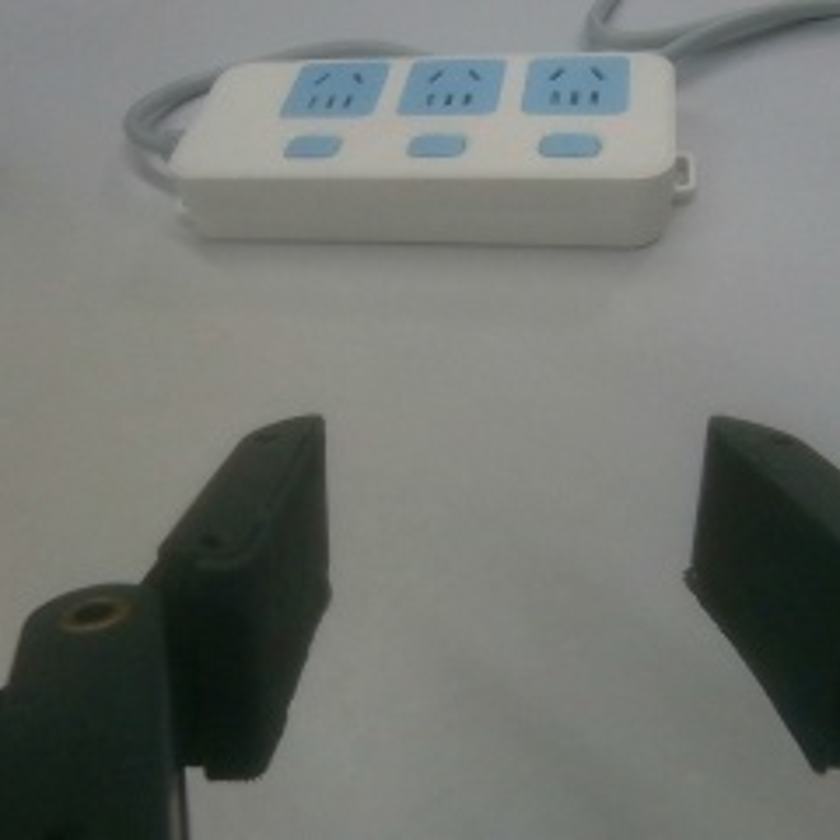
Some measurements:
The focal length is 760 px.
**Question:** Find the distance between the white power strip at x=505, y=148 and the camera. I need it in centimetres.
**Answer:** Approximately 23.9 cm

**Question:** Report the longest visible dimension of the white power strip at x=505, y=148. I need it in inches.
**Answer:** Approximately 6.5 in

